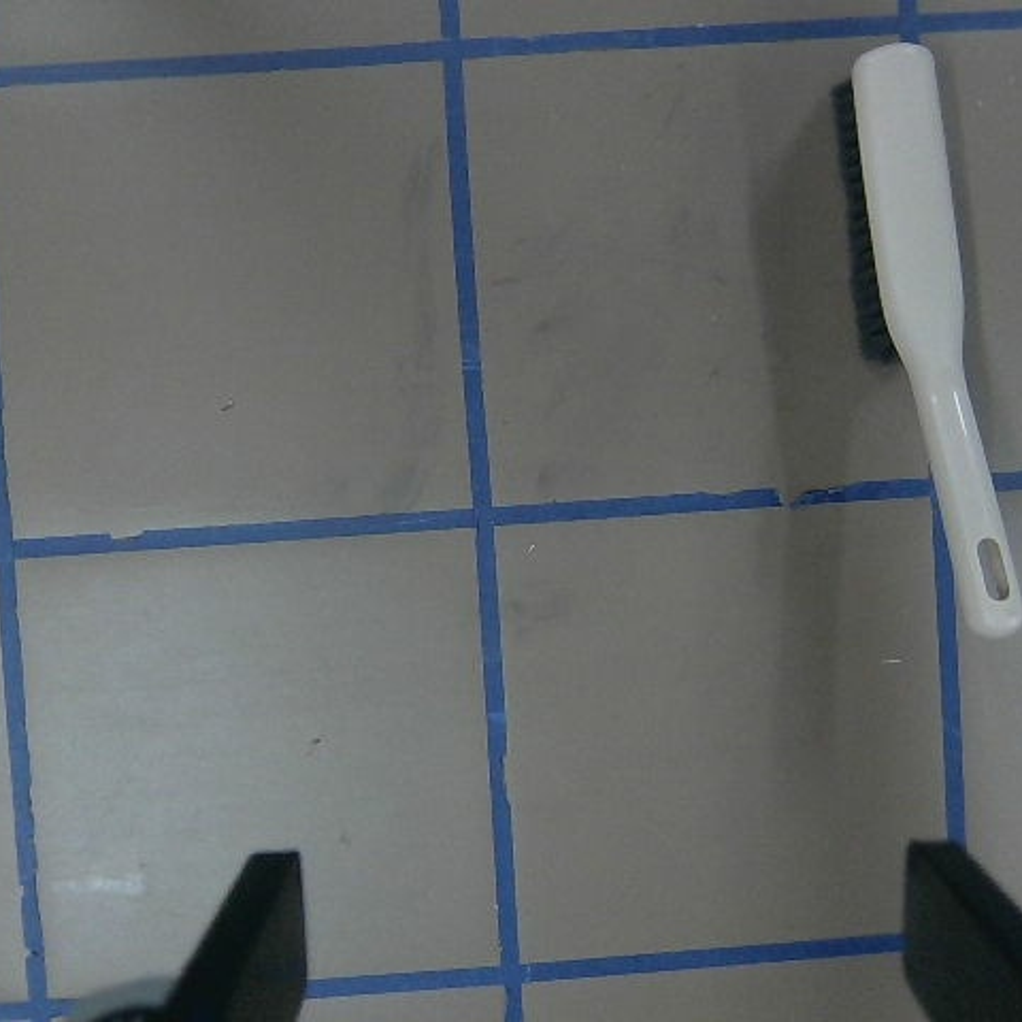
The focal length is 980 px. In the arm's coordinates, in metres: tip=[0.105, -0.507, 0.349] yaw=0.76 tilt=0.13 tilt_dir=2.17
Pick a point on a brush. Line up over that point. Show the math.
Brush: at (893, 154)
Spot straight below the gripper: (539, 648)
Offset right in the picture ~ 0.167 m
Offset up in the picture ~ 0.231 m
Picture right, in the arm's axes = (cos(yaw), sin(yaw)) = (cos(0.76), sin(0.76)) = (0.725, 0.689)
Picture up, in the arm's axes = (-sin(yaw), cos(yaw)) = (-0.689, 0.725)
Move = offset right * picture right + offset up * picture up = 0.167 * (0.725, 0.689) + 0.231 * (-0.689, 0.725) = (-0.038, 0.283) m
Target = tip + move = (0.105, -0.507) + (-0.038, 0.283) = (0.067, -0.224) m
Distance to move = sqrt((-0.038)**2 + 0.283**2) = 0.286 m
Already lined up (within 0.02 m)? 0.286 >= 0.02, so no
